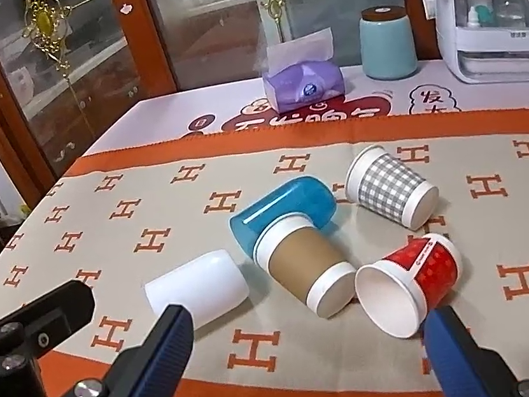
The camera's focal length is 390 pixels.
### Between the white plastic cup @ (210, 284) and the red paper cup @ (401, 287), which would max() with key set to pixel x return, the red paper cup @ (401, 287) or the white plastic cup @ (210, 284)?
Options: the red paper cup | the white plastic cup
the red paper cup

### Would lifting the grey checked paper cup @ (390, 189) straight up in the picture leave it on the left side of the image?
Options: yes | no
no

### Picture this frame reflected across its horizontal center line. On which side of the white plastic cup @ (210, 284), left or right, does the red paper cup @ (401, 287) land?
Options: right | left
right

